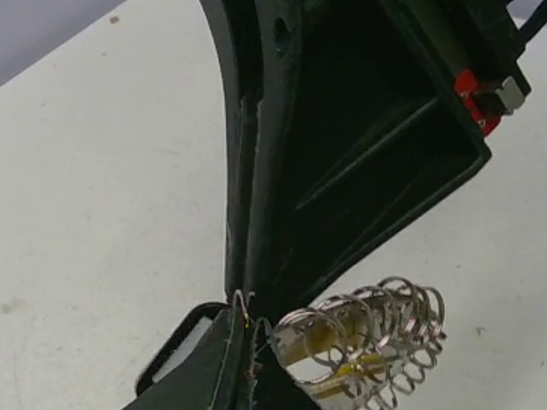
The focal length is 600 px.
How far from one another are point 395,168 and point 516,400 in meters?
0.329

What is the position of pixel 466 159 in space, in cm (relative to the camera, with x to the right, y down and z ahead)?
(5.3, -1.2, 16.6)

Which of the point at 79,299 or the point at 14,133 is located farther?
the point at 14,133

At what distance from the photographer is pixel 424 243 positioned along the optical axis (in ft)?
1.699

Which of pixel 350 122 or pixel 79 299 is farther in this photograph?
pixel 79 299

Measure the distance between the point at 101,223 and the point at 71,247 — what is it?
0.118ft

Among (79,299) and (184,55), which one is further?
(184,55)

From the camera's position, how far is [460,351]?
1.467 ft

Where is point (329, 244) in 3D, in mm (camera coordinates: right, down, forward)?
(16, 11, 168)

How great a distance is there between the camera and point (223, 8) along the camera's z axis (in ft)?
0.549

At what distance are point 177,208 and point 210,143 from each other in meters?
0.091

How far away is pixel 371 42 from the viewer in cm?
15.3

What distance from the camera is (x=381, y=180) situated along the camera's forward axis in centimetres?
16.5

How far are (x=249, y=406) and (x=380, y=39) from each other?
103 millimetres

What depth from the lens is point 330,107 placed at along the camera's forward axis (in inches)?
6.19

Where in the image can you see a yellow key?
[345,341]

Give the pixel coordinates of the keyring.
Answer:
(375,335)

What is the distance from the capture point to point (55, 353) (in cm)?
46.5

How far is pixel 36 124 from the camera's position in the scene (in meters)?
0.653
